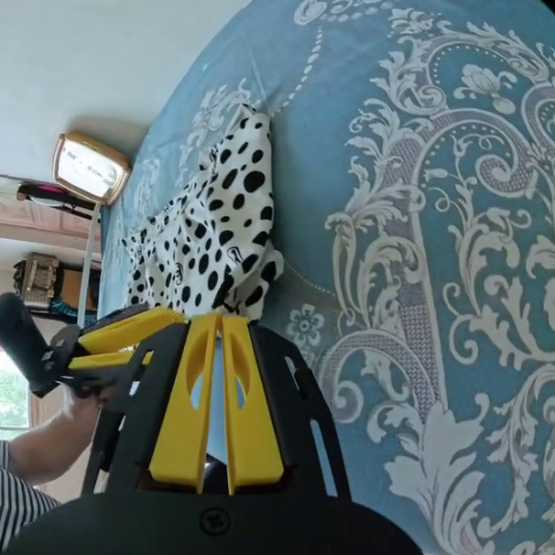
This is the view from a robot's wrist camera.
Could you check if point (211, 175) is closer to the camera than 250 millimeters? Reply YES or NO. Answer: NO.
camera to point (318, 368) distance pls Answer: Point (318, 368) lies at roughly 23.1 centimeters from the camera.
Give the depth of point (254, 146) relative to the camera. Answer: In camera coordinates, point (254, 146) has a depth of 35.1 centimeters.
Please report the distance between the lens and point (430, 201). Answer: The camera sees point (430, 201) at a depth of 19.4 centimeters.
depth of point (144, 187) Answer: The range from the camera to point (144, 187) is 84.9 centimeters.
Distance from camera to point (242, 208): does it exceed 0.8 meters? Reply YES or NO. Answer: NO.
